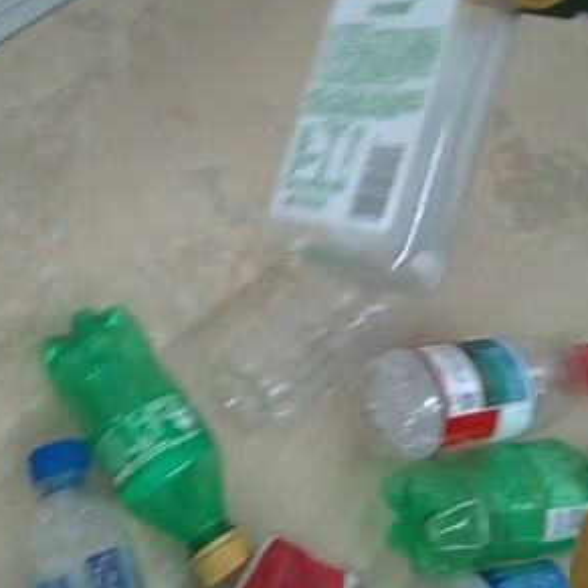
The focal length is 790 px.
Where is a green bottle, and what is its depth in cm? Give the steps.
Position in the image: (132, 429)
Opposite edges: (75, 316), (212, 542)
Span in the image = sqrt((212 - 75)^2 + (542 - 316)^2) = 264 px
True span ≈ 14.2 cm
Distance from the camera = focal length * true span / span in the image = 790 * 14.2 / 264 = 42.5 cm
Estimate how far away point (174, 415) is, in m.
0.413
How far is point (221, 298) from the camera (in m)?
0.517
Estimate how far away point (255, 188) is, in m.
0.563
